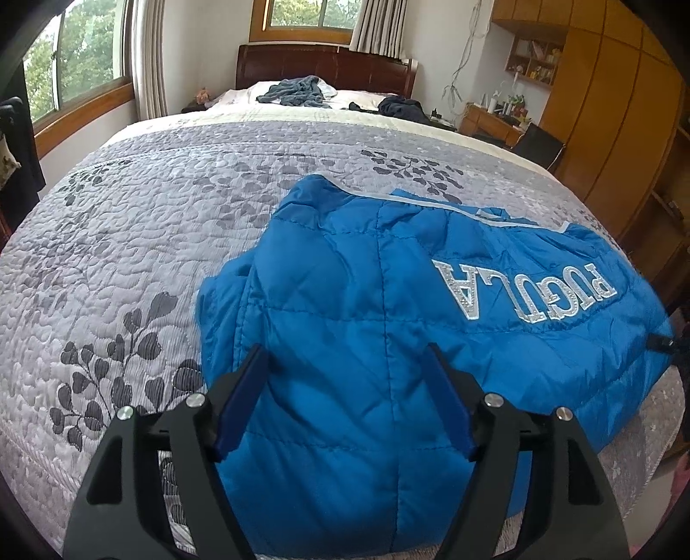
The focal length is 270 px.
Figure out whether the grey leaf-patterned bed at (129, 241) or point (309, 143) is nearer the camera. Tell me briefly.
The closer one is the grey leaf-patterned bed at (129, 241).

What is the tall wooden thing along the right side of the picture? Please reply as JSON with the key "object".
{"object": "wooden cabinet"}

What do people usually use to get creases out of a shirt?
An iron

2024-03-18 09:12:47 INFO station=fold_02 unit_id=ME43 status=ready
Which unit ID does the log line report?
ME43

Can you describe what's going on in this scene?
A two-fingered black gripper is held over a bright blue quilted garment spread on a large bed with a grey, leaf-patterned cover. Behind it are a dark headboard with some rumpled clothes nearby, windows with trees outside, and tall wooden cabinets on the right.

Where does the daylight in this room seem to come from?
The windows

